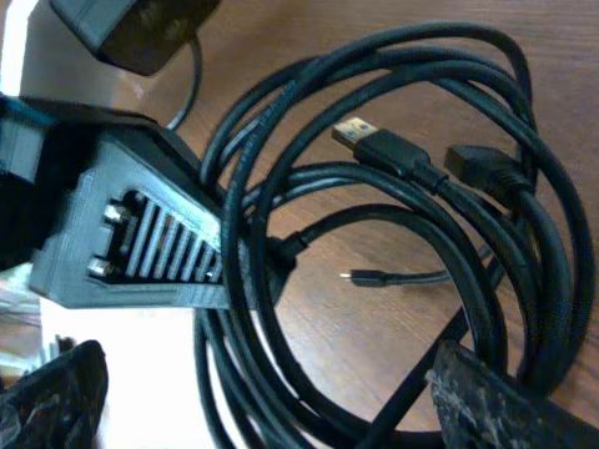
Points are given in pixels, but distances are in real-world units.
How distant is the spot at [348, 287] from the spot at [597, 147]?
About 16.5 centimetres.
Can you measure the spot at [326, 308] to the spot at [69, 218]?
The distance is about 19.9 centimetres.
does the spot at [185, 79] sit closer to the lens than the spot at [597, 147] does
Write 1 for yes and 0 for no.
0
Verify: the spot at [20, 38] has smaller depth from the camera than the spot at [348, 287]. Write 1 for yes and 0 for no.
1
